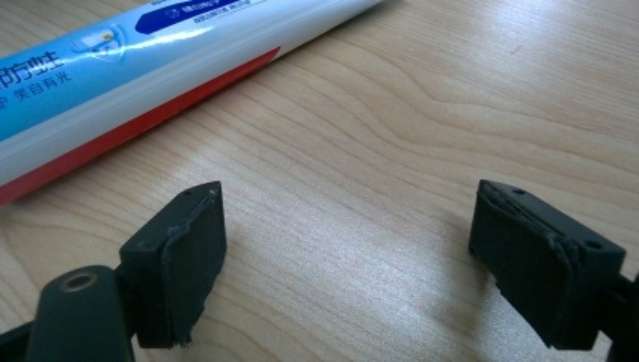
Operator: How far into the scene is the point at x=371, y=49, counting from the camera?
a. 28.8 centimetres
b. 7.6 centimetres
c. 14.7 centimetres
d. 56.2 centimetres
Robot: c
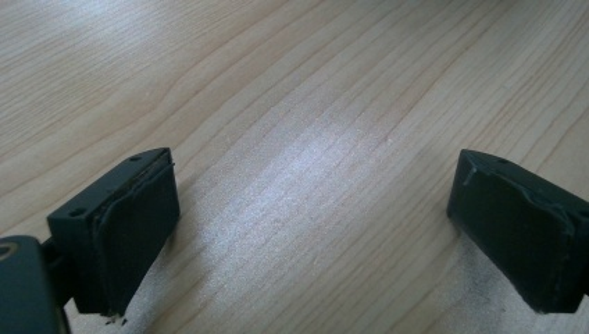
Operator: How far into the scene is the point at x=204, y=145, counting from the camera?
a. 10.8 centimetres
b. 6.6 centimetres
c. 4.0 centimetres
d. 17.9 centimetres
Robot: a
